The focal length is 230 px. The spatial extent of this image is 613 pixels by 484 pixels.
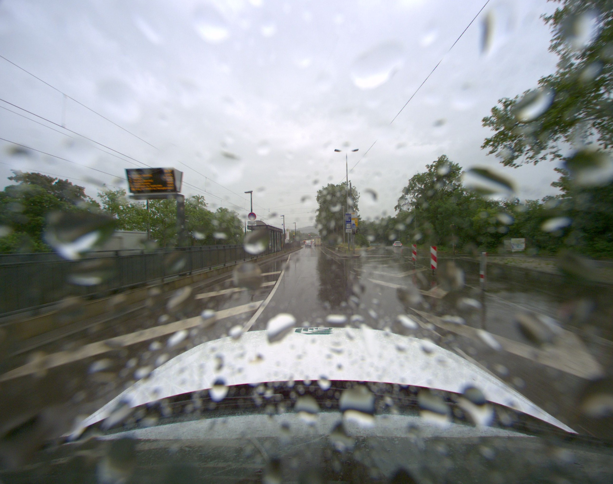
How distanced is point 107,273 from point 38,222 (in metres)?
36.9

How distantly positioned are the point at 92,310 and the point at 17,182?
153ft

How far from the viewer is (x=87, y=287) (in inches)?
171

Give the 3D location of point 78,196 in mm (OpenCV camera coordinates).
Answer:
(-34704, -6443, 34330)

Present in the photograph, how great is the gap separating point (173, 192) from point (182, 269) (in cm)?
257

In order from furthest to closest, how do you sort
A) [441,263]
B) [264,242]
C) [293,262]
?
[293,262]
[264,242]
[441,263]

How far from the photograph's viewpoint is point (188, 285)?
7.29 metres

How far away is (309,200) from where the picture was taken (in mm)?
22082

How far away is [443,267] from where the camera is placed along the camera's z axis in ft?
32.6

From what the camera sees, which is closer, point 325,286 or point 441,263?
point 325,286

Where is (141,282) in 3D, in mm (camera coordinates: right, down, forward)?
(-4234, 1029, 5740)

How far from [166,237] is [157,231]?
13.5 ft

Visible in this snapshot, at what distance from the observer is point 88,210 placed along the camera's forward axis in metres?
31.2

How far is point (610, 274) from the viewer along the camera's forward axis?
871 cm

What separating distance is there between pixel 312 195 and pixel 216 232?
53288 millimetres

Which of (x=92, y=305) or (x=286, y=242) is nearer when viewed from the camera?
(x=92, y=305)

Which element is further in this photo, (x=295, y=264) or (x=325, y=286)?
(x=295, y=264)

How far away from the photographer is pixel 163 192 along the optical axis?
770cm

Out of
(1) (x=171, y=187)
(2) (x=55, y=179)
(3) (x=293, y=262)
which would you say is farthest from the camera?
(3) (x=293, y=262)

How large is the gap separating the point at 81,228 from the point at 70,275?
44.1 metres

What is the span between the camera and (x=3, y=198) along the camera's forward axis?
28825mm

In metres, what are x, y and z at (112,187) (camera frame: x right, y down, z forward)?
(-29.89, -7.88, 34.65)

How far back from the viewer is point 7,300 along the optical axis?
3.26 m
